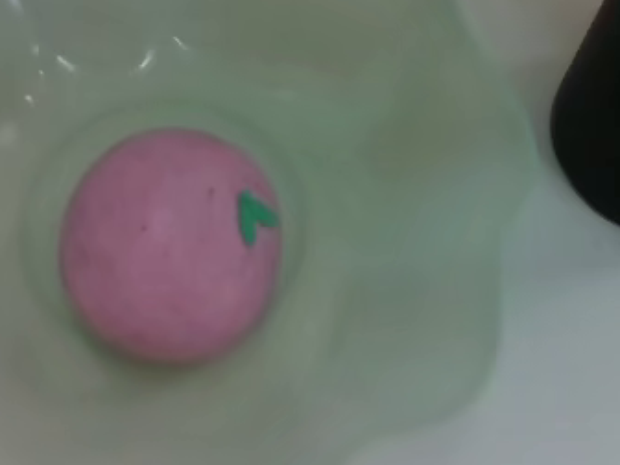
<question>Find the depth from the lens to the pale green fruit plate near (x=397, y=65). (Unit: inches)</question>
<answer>14.6</answer>
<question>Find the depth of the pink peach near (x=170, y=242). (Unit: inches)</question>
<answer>12.0</answer>
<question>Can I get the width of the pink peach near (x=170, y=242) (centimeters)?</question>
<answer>6.3</answer>
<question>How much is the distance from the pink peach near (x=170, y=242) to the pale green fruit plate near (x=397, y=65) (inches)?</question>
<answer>4.1</answer>
